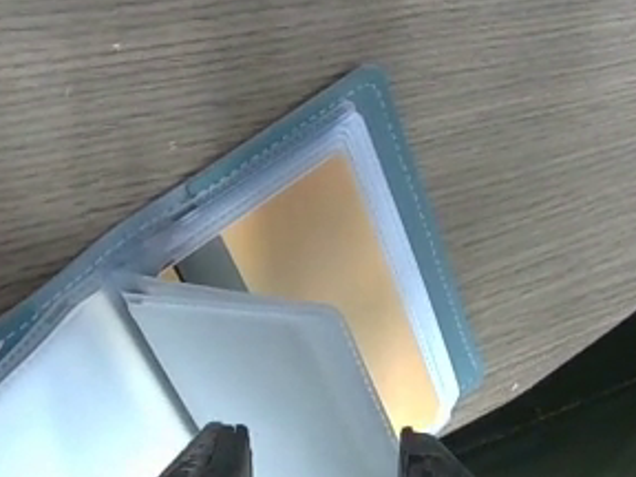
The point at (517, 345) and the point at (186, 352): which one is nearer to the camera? the point at (186, 352)
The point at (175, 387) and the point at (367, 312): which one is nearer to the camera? the point at (175, 387)
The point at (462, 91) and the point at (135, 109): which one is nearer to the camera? the point at (135, 109)
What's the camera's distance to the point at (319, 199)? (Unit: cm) 20.2 cm
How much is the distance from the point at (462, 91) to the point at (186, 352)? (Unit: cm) 11.0 cm
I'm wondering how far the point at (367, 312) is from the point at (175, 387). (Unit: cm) 5.5 cm
